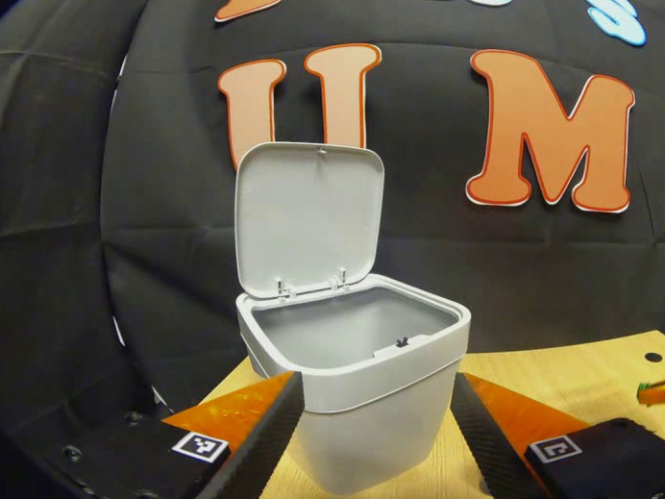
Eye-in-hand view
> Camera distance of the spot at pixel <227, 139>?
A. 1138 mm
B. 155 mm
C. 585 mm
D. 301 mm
C.
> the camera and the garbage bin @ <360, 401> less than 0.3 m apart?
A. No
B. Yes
B.
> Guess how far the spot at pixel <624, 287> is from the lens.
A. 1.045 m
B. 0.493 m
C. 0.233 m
B.
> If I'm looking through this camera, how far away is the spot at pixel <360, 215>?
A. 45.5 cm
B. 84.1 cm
A.
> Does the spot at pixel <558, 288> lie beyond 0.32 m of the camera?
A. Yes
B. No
A.
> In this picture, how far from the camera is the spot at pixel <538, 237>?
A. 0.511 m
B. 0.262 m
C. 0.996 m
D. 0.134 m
A.
